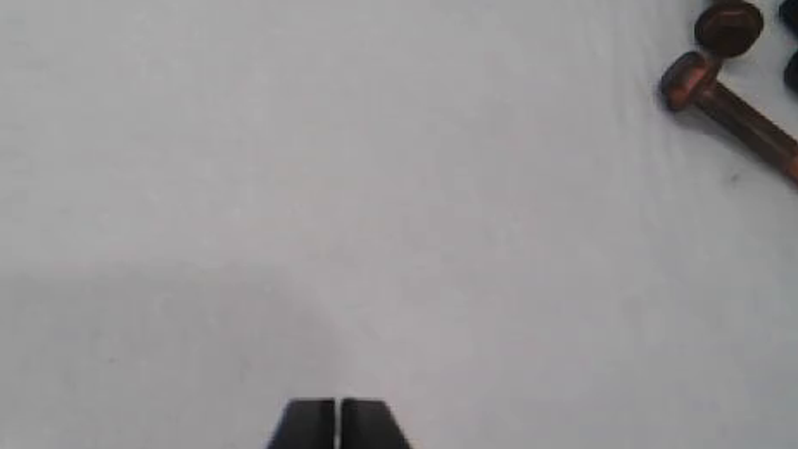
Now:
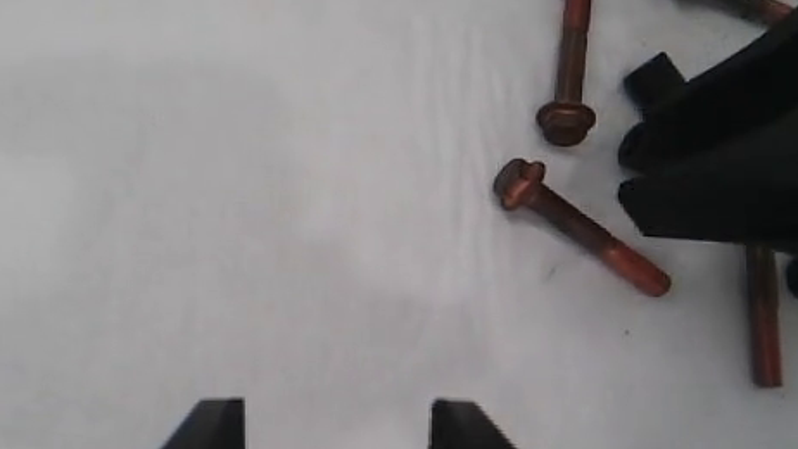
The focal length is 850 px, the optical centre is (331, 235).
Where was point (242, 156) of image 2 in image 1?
[392, 40]
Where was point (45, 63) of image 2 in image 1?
out of view
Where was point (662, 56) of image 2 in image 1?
out of view
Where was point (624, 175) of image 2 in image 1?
[792, 95]
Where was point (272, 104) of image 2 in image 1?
[417, 1]
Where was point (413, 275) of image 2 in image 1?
[582, 163]
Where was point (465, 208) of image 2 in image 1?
[627, 111]
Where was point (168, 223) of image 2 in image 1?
[321, 86]
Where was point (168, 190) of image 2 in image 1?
[319, 59]
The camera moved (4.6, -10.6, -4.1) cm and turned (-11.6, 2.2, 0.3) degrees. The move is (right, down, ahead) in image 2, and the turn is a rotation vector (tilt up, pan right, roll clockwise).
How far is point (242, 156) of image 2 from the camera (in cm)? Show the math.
Match in image 1: (392, 40)
Lens distortion: small
With the camera's turn undone = (392, 40) rotated by (11.6, -2.2, -0.3) degrees = (361, -152)
Shift in y = -152 - 156 = -308 px
Pixels from centre = -152 - 235 = -387 px
Depth = (focal length * move down - pixels from centre * move ahead) / shift = (850 * (-10.6) - (-387) * (-4.1)) / (-308) = (-9010 - 1586.7) / (-308) = -10596.7 / (-308) = 34.4 cm
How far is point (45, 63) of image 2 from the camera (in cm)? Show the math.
Match in image 1: out of view, so can't triangulate
Depth: about 33.3 cm
